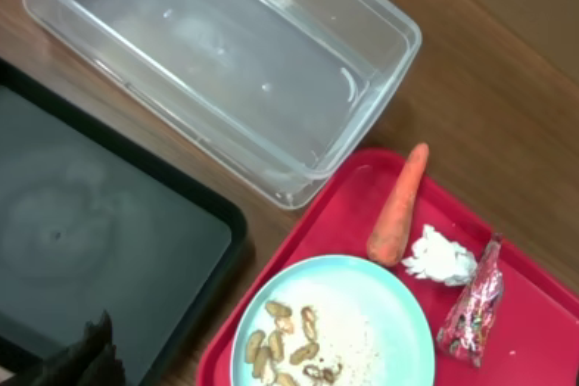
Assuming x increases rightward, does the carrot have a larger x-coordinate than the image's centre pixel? yes
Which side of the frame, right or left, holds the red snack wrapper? right
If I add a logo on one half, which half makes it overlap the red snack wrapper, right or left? right
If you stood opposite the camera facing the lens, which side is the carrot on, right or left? left
